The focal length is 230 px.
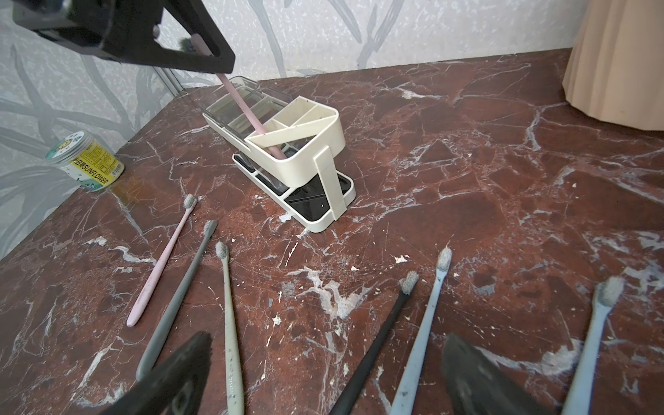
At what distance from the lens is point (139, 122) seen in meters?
0.675

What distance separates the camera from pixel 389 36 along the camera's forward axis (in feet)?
1.519

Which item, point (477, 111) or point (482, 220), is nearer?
point (482, 220)

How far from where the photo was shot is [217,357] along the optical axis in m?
0.238

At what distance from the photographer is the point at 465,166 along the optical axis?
0.294m

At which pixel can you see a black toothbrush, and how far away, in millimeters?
(378, 341), 207 millimeters

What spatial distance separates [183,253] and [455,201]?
0.364 metres

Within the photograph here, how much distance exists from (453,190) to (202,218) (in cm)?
35.5

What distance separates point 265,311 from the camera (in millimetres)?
253

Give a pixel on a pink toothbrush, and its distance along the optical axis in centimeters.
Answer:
(253, 120), 23.6 centimeters

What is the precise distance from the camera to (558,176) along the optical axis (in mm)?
256

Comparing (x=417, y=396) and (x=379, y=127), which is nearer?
(x=417, y=396)

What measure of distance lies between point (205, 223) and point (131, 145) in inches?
16.23

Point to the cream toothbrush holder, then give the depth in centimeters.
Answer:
[323,144], 22.6 centimeters

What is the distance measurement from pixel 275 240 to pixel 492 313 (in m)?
0.238

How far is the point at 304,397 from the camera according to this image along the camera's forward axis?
7.89 inches

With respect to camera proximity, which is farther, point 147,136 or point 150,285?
point 147,136

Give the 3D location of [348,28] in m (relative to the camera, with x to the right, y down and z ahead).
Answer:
(0.051, -0.344, 0.477)

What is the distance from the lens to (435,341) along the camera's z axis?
0.655 ft

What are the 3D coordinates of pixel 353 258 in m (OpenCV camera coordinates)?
(0.033, 0.051, 0.262)
